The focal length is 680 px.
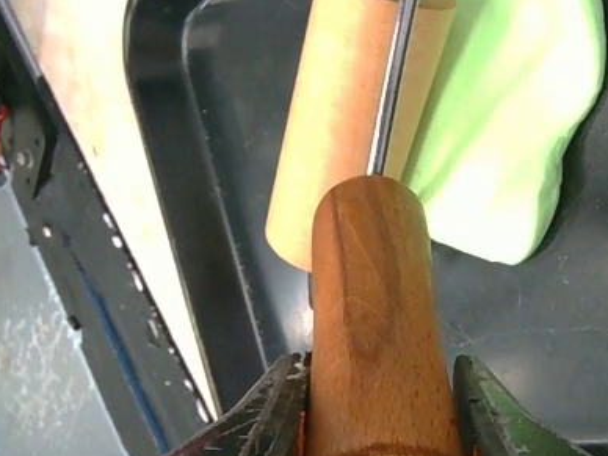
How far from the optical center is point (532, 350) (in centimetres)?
20.8

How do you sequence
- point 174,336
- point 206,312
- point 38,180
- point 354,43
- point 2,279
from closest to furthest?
1. point 354,43
2. point 206,312
3. point 174,336
4. point 38,180
5. point 2,279

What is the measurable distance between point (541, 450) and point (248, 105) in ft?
0.821

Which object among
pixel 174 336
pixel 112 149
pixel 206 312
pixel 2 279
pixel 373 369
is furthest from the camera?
pixel 2 279

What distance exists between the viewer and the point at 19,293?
0.620 m

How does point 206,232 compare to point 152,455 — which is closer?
point 206,232

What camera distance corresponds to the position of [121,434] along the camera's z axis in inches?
19.10

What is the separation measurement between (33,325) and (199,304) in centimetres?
33.8

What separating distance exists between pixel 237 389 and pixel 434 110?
176 mm

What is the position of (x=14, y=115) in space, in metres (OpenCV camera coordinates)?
(-0.208, -0.081, 0.539)

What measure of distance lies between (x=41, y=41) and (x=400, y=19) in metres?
0.394

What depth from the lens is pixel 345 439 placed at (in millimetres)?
107

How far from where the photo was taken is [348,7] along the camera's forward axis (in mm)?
186

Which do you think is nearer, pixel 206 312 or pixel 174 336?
pixel 206 312

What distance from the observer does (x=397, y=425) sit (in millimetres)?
107

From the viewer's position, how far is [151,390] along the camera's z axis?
1.461 feet

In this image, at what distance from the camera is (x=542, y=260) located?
201 millimetres

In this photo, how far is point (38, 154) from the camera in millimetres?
514

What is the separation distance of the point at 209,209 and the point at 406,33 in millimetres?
178

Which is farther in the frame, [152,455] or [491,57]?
[152,455]

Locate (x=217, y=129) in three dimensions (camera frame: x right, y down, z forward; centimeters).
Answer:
(-4.0, -4.7, 33.9)

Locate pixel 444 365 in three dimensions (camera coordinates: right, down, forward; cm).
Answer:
(2.7, 2.6, 12.6)

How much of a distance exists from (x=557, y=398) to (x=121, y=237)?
318 mm
